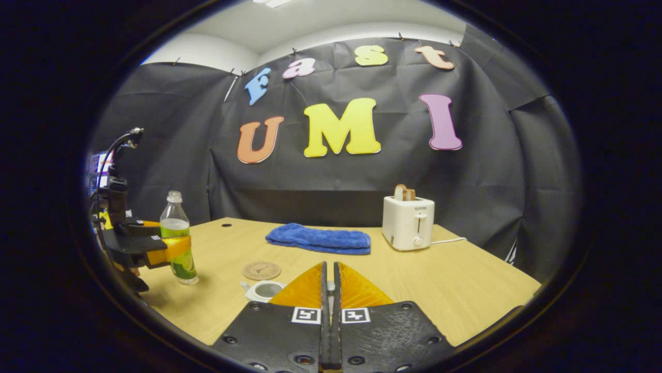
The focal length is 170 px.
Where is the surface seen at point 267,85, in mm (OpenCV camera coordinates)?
(-474, -859, 897)

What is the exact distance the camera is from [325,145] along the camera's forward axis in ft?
2.482

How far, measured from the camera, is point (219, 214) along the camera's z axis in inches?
35.93

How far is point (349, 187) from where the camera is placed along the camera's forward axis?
28.00 inches

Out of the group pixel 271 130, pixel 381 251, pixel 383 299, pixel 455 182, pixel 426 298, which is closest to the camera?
pixel 383 299

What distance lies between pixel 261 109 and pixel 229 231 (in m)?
0.861

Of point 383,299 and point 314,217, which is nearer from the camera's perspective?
point 383,299

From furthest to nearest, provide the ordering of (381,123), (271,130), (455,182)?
(271,130) → (381,123) → (455,182)

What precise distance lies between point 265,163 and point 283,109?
38.9 cm

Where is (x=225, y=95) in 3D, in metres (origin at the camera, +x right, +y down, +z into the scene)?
(-0.913, -0.915, 0.940)

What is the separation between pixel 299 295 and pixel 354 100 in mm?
869

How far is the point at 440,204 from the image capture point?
1.980ft

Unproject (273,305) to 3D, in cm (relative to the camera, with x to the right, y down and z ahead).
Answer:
(-3.3, 7.3, 6.7)

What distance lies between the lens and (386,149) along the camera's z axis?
664 millimetres

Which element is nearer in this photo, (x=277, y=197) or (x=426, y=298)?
(x=426, y=298)

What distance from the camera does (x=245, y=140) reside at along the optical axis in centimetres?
88.6

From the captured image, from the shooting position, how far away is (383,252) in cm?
43.9

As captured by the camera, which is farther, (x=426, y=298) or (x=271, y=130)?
(x=271, y=130)

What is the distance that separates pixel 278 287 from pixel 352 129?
731 mm

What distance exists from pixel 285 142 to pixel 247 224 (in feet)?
1.700

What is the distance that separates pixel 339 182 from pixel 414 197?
0.339m

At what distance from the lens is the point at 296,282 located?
4.18 inches

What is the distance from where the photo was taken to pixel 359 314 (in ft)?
0.205
